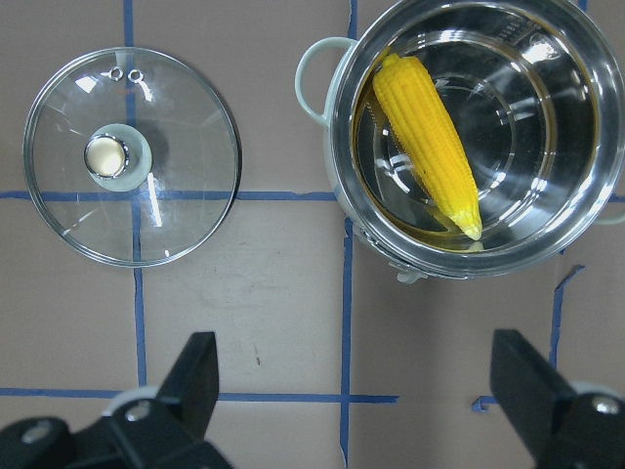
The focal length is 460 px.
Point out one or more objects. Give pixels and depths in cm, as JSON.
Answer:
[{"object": "corn", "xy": [430, 157], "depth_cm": 41.4}]

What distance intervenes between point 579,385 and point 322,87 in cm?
45.1

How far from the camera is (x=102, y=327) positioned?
1.737 ft

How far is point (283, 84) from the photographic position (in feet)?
1.619

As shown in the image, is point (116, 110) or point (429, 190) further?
point (116, 110)

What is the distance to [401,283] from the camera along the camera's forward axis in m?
0.519

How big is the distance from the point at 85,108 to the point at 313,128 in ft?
0.823

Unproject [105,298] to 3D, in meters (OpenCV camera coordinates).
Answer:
(-0.247, 0.076, 0.525)

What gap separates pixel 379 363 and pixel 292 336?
10.6 centimetres

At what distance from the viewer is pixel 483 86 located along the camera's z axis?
1.511ft

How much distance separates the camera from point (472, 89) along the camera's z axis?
466 mm

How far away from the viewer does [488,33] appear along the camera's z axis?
40.1cm

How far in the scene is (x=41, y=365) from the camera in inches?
21.09

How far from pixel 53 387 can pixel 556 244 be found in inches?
22.14

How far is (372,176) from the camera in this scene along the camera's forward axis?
469mm

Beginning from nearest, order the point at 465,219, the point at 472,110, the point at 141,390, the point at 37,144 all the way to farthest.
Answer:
the point at 465,219
the point at 472,110
the point at 37,144
the point at 141,390

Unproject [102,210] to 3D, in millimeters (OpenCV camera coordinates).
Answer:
(-245, -25, 512)

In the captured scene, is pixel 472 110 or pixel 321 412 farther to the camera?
pixel 321 412
